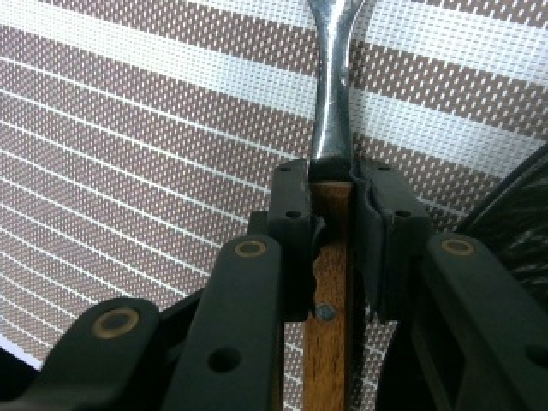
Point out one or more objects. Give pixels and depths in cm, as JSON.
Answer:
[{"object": "brown-striped placemat", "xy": [115, 146], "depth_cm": 13.9}, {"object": "utensil", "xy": [333, 103], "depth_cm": 9.0}]

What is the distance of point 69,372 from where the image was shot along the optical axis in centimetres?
5.2

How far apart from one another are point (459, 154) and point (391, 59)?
0.030 metres

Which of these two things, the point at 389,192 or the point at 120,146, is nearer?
the point at 389,192

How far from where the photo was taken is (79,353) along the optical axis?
0.055m

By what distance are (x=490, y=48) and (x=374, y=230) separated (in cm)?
5.1

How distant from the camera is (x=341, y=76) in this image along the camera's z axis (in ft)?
0.297

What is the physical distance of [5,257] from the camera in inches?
7.40

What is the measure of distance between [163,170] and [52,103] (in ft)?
0.179

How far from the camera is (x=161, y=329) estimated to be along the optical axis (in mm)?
62

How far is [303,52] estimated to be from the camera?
101 millimetres

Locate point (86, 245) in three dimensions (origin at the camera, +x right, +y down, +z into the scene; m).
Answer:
(-0.077, 0.017, 0.160)

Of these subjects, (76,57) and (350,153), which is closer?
(350,153)

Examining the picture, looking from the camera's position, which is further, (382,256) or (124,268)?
(124,268)

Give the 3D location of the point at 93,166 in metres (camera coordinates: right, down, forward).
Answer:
(-0.068, -0.015, 0.147)

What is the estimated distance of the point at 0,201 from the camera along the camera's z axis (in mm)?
178

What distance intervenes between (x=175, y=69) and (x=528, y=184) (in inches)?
4.07

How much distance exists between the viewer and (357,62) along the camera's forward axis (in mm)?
94
